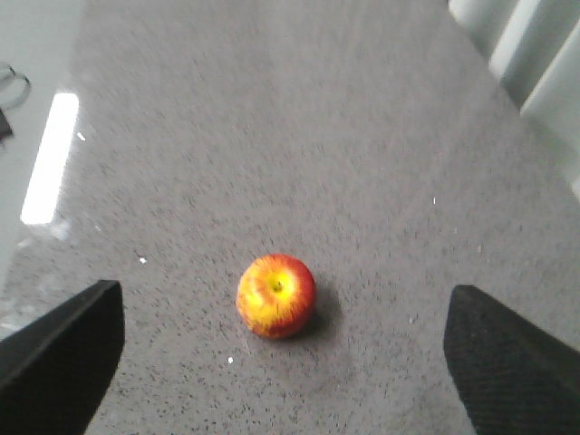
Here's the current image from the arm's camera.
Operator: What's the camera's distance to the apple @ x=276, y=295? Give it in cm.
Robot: The apple @ x=276, y=295 sits about 38.5 cm away.
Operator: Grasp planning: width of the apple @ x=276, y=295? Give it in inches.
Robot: I'd estimate 2.7 in.
